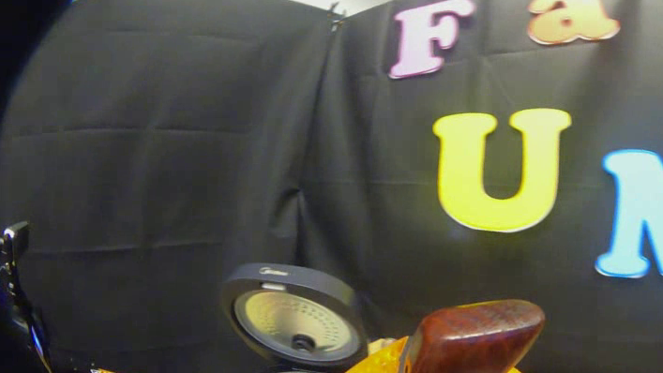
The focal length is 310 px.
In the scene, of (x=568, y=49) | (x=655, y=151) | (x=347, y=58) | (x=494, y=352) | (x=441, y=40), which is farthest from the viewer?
(x=347, y=58)

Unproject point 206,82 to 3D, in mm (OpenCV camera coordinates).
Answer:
(-560, -483, 1117)

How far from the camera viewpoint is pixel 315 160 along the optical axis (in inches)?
40.38

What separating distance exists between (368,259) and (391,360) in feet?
2.670

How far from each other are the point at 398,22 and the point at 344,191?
703 mm

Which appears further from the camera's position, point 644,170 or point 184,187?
point 184,187

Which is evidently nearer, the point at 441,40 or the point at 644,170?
the point at 644,170

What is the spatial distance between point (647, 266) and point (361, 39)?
46.38 inches

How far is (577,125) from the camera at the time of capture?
0.466m

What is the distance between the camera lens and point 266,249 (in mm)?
1070

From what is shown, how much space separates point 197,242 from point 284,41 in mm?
971

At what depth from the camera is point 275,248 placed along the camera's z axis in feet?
3.469

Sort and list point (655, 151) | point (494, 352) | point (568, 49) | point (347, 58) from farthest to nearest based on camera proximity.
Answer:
point (347, 58) → point (568, 49) → point (655, 151) → point (494, 352)

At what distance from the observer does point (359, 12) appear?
104.2 cm

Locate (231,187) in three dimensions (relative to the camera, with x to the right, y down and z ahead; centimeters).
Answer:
(-41.5, -0.2, 117.9)

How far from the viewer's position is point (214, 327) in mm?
1128

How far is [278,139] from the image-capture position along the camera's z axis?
1088mm

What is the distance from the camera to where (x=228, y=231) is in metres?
1.178

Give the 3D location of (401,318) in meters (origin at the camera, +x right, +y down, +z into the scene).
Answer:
(0.190, 0.449, 0.806)

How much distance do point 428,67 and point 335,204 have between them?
0.558m

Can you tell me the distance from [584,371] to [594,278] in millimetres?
259

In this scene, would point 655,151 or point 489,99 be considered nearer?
point 655,151

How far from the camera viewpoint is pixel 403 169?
0.833 meters
